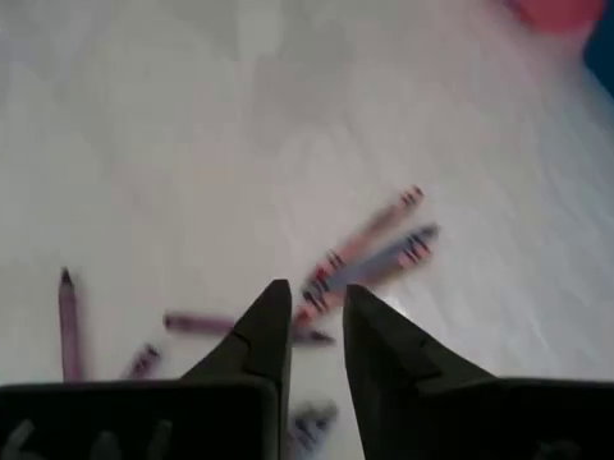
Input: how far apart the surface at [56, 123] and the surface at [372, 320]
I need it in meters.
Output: 0.301 m
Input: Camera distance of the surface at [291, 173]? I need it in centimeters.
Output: 26.3 cm
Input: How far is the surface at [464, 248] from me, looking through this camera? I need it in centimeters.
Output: 23.4 cm
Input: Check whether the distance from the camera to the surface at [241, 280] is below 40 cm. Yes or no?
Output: yes
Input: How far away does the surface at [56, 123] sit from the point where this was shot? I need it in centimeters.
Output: 29.1 cm
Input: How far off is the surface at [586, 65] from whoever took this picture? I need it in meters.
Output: 0.316 m
